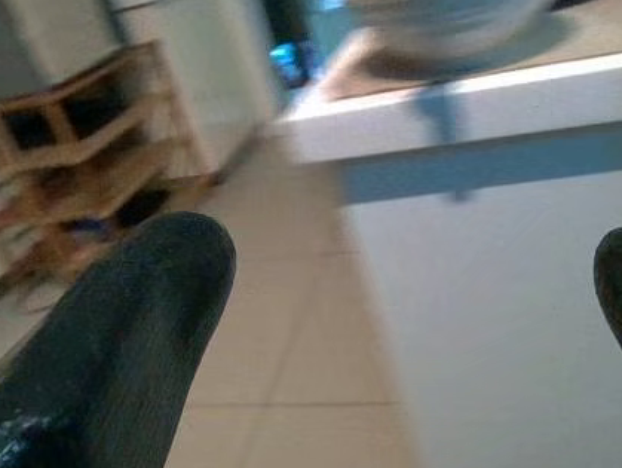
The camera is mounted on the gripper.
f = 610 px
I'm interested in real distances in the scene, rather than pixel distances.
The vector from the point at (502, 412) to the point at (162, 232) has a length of 18 in.
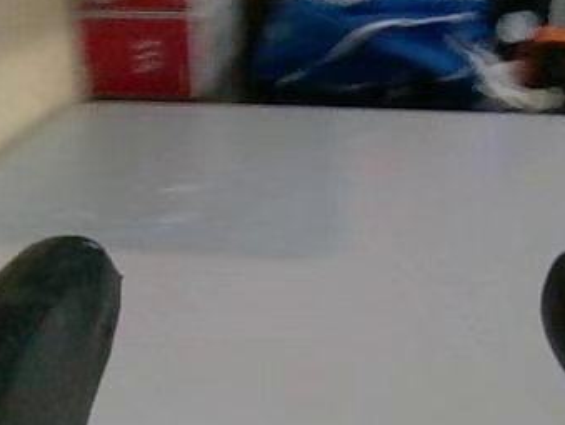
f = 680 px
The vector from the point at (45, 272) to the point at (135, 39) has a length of 31 in.
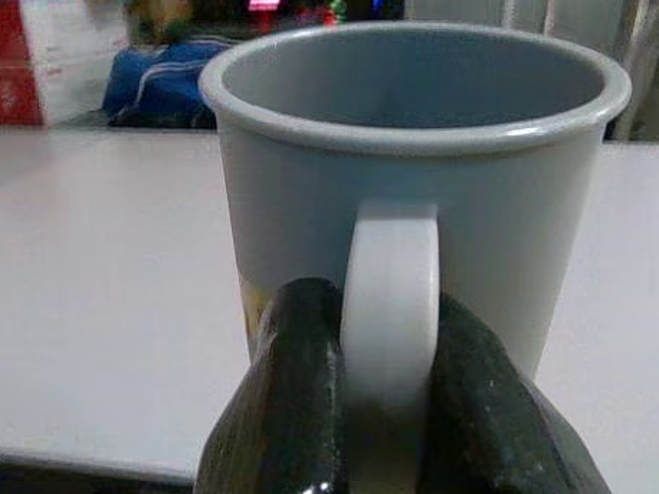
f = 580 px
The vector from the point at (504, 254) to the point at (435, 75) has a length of 3 in.
